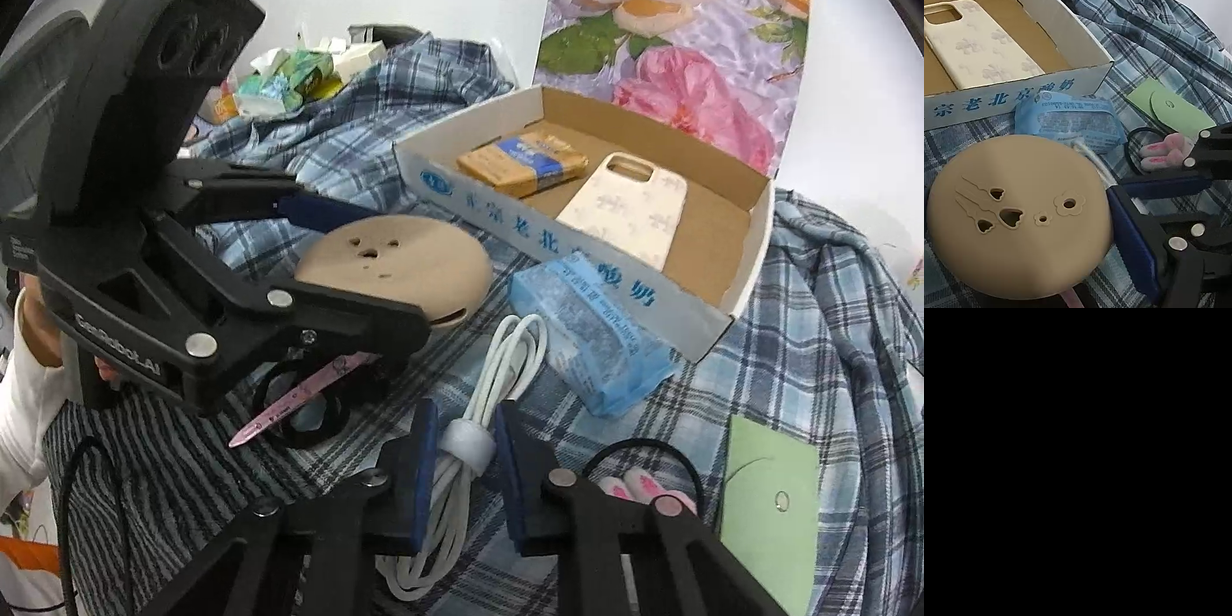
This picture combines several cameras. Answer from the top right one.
**Can you tell me which is farther away, the round tan disc at (1018, 215) or the surface at (1037, 55)?
1: the surface at (1037, 55) 2: the round tan disc at (1018, 215)**
1

**camera distance: the surface at (1183, 188) less than the surface at (944, 37)?
1: No 2: Yes**
2

**When you look at this picture and think about how far things are from the camera, which would you say is nearer, the surface at (1040, 215) or the surface at (972, 55)?
1: the surface at (1040, 215) 2: the surface at (972, 55)**
1

**How much larger is the depth of the surface at (979, 74) than that of the surface at (1160, 189) in cm?**
2.7 cm.

